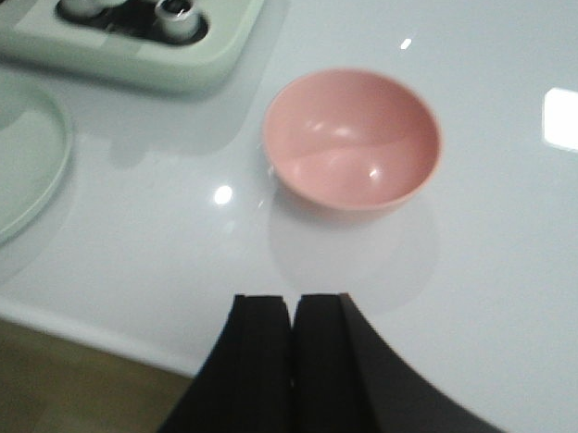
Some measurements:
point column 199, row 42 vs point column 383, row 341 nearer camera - point column 383, row 341
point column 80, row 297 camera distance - 0.32 metres
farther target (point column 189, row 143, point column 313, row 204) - point column 189, row 143
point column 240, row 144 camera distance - 0.40 metres
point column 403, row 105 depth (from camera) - 0.36 metres
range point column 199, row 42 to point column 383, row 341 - 0.35 metres
